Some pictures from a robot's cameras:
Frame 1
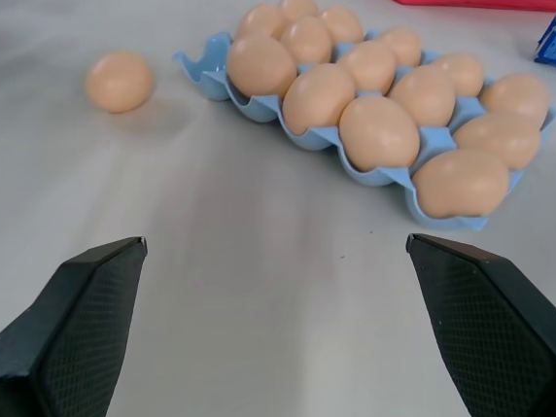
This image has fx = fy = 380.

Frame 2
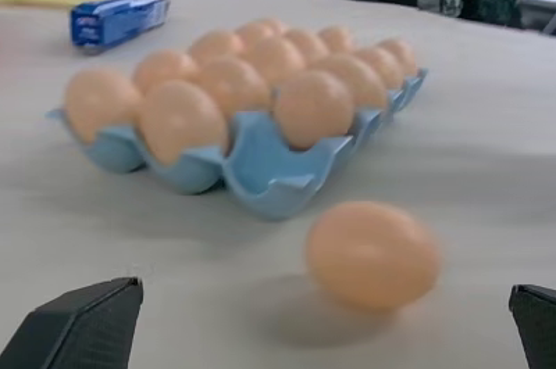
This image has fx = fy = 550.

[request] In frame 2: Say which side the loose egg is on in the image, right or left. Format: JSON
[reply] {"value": "right"}
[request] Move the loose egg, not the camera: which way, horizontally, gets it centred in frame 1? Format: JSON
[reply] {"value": "right"}
